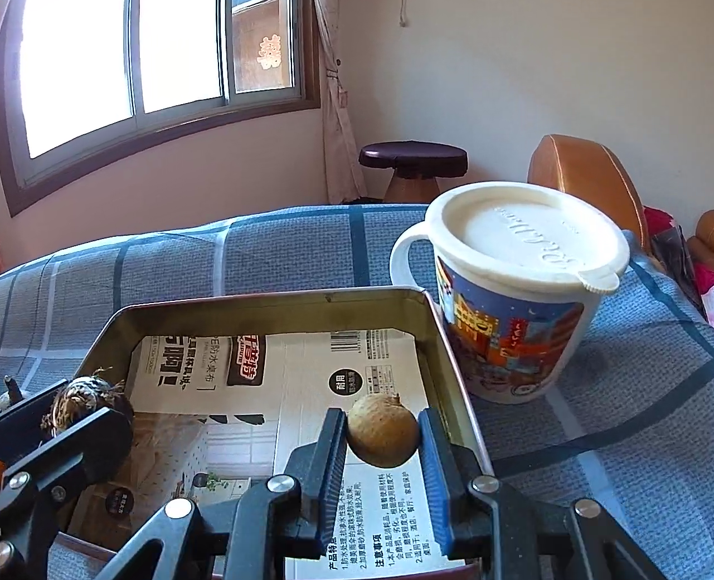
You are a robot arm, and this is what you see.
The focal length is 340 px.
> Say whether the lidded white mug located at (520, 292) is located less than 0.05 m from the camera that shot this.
No
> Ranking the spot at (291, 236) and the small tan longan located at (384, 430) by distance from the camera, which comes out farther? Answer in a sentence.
Of the pair the spot at (291, 236) and the small tan longan located at (384, 430), the one farther out is the spot at (291, 236).
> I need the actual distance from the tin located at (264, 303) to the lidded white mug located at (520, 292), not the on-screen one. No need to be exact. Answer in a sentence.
A straight line from the tin located at (264, 303) to the lidded white mug located at (520, 292) would be 0.14 m long.
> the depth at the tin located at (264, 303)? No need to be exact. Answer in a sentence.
The camera sees the tin located at (264, 303) at a depth of 0.20 m.
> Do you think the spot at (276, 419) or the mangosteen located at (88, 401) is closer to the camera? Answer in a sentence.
Of the mangosteen located at (88, 401) and the spot at (276, 419), the one nearer the lens is the mangosteen located at (88, 401).
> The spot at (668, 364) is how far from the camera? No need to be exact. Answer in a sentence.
The distance between the lens and the spot at (668, 364) is 0.13 m.
